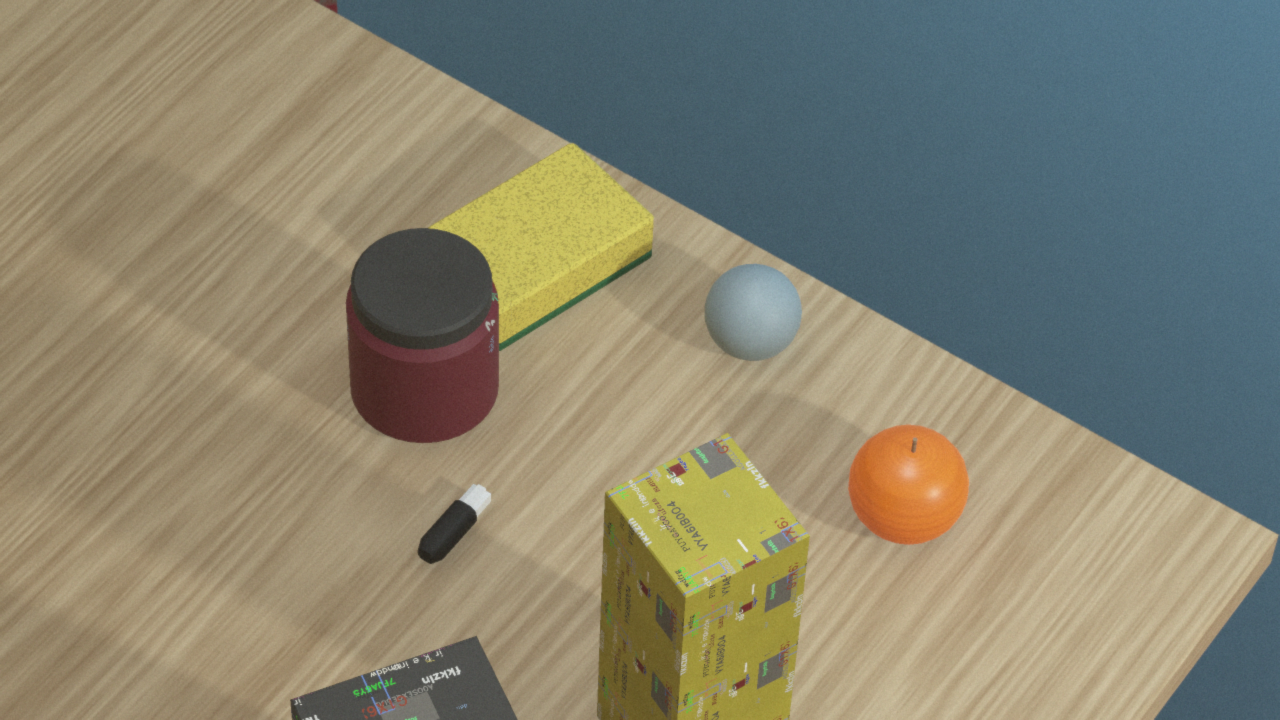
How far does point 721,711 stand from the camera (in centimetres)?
176.7

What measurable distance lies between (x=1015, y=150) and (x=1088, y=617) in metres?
0.59

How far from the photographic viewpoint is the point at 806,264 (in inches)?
104.25

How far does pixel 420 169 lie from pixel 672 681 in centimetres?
46.6

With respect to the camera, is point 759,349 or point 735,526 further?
point 759,349

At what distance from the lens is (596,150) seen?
2715 mm

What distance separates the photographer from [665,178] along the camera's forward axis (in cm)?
268.5

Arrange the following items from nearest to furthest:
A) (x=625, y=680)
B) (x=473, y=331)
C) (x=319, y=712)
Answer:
1. (x=319, y=712)
2. (x=625, y=680)
3. (x=473, y=331)

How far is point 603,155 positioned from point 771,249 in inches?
6.02

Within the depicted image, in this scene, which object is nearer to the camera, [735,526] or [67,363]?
[735,526]

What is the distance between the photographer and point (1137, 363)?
248.9 centimetres

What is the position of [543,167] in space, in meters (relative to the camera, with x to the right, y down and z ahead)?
(-0.055, -0.109, 2.044)

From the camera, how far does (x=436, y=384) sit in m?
1.92

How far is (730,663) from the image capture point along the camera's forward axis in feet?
5.70

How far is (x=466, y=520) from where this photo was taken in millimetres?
1916

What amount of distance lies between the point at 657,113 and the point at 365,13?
28.1 cm

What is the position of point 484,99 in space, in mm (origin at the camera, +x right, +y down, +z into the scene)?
(-91, -153, 2123)
